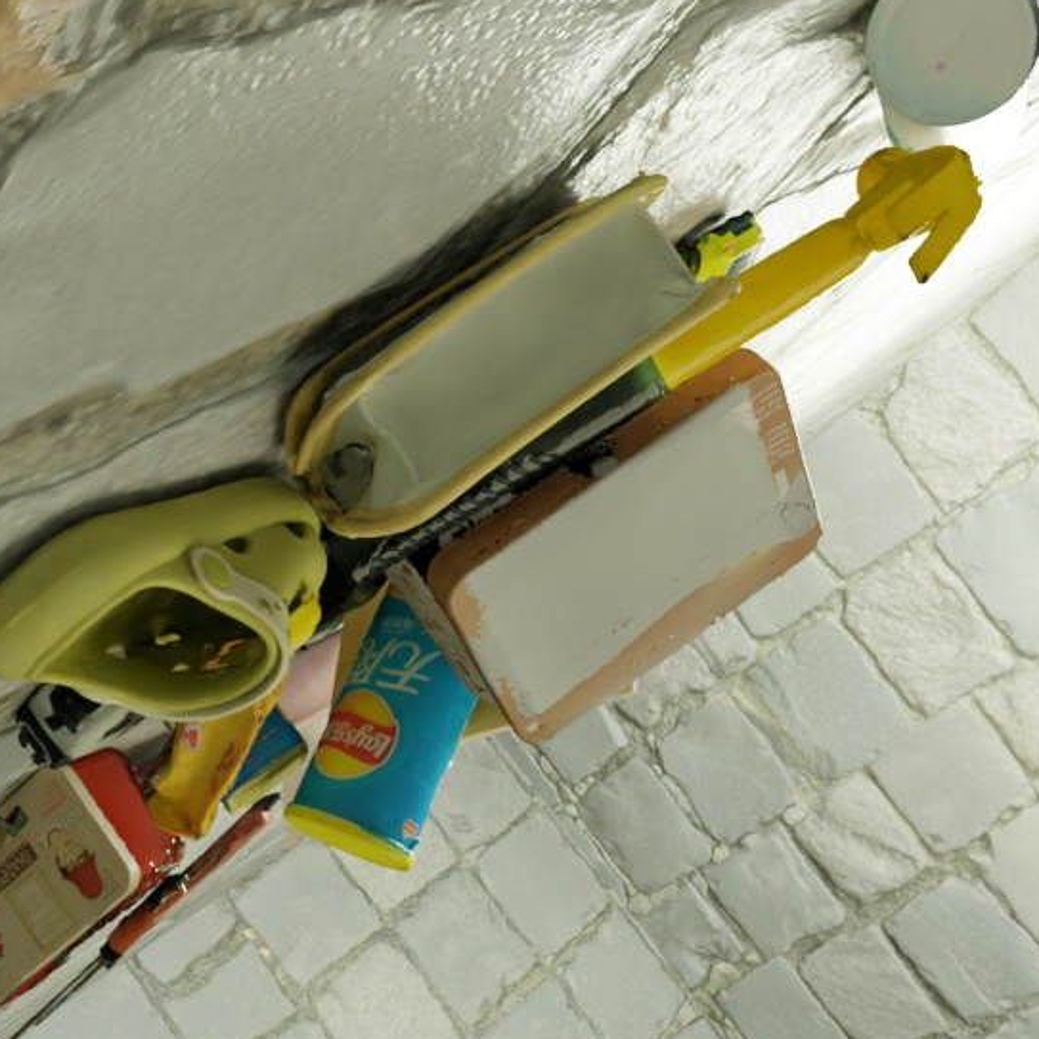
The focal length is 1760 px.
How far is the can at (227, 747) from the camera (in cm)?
93.2
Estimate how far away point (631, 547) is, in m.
0.734
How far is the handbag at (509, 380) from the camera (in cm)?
68.2
